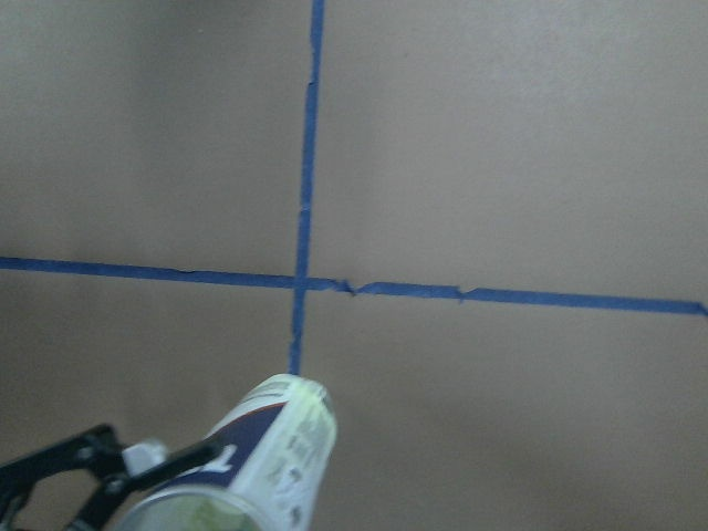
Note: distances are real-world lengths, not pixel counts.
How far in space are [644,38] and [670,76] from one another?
0.036 meters

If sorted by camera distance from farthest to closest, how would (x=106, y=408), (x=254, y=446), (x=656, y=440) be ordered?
(x=106, y=408) > (x=656, y=440) > (x=254, y=446)

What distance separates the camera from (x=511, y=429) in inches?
15.42

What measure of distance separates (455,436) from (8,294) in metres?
0.387

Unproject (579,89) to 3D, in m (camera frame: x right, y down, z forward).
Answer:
(0.173, -0.136, 0.396)

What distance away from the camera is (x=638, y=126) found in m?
0.391

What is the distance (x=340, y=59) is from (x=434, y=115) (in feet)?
0.292

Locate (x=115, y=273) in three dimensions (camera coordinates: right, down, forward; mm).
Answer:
(-199, 8, 424)

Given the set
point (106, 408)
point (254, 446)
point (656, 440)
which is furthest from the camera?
point (106, 408)

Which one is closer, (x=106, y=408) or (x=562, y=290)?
(x=562, y=290)

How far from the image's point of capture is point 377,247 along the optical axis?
0.405 m

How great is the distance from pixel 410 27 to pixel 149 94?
221mm

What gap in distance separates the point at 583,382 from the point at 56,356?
42.3 cm

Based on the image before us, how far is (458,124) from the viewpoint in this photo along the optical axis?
15.86 inches

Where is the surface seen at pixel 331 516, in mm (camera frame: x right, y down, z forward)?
(-19, 198, 401)

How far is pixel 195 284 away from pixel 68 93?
0.647 feet

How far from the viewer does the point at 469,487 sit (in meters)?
0.393

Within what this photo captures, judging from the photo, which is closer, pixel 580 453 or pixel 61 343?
pixel 580 453

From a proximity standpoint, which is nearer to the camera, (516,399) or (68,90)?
(516,399)

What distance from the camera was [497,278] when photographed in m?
0.396

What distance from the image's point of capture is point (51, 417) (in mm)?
423

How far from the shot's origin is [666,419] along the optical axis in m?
0.382

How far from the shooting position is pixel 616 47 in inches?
15.54
